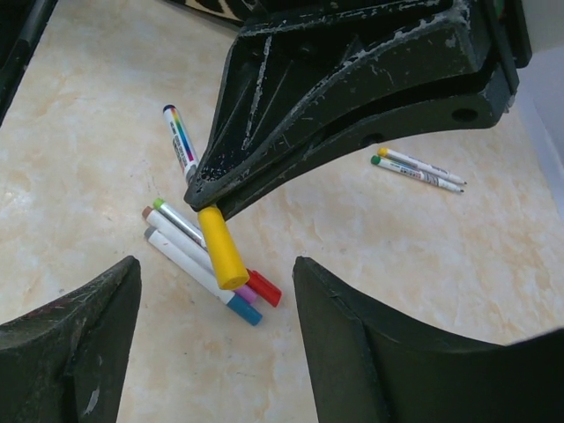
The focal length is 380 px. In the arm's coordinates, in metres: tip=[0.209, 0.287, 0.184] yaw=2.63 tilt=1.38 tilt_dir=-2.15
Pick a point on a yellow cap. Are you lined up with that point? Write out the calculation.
Yellow cap: pixel (231, 272)
Going straight down, the gripper lands at: (220, 266)
Gap right in the picture ≈ 0.003 m
Gap up in the picture ≈ -0.004 m
Picture right, in the arm's axes = (cos(yaw), sin(yaw)) = (cos(2.63), sin(2.63)) = (-0.872, 0.490)
Picture up, in the arm's axes = (-sin(yaw), cos(yaw)) = (-0.490, -0.872)
Move = gap right × picture right + gap up × picture up = 0.003 × (-0.872, 0.490) + (-0.004) × (-0.490, -0.872) = (-0.001, 0.005) m
Target = tip + move = (0.209, 0.287) + (-0.001, 0.005) = (0.208, 0.292) m
Length of the move = √((-0.001)² + 0.005²) = 0.005 m
Lined up (within 0.02 m)? 0.005 < 0.02, so yes
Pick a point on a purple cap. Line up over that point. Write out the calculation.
Purple cap: pixel (247, 297)
Going straight down, the gripper lands at: (220, 266)
Gap right in the picture ≈ 0.078 m
Gap up in the picture ≈ 0.040 m, after correcting for the viewing angle (in raw pixels, the point is below the landing spot)
Picture right, in the arm's axes = (cos(yaw), sin(yaw)) = (cos(2.63), sin(2.63)) = (-0.872, 0.490)
Picture up, in the arm's axes = (-sin(yaw), cos(yaw)) = (-0.490, -0.872)
Move = gap right × picture right + gap up × picture up = 0.078 × (-0.872, 0.490) + 0.040 × (-0.490, -0.872) = (-0.088, 0.003) m
Target = tip + move = (0.209, 0.287) + (-0.088, 0.003) = (0.121, 0.290) m
Length of the move = √((-0.088)² + 0.003²) = 0.088 m
Lined up to begin with (within 0.02 m)? 0.088 ≥ 0.02, so no
